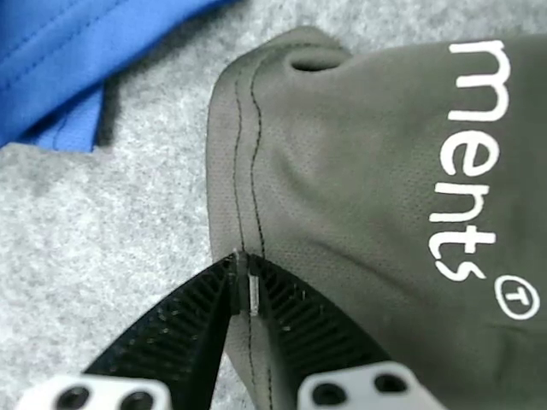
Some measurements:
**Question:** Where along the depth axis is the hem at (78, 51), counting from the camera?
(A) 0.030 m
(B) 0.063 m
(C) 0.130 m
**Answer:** C

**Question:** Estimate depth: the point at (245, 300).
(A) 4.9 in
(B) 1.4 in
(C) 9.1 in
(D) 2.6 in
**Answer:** A

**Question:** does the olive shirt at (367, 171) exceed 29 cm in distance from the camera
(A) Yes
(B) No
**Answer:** B

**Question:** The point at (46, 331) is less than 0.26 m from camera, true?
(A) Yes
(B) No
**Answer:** A

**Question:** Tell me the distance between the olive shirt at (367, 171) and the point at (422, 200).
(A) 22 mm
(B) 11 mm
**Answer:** A

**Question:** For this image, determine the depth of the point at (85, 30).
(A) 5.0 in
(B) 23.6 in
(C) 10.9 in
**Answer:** A

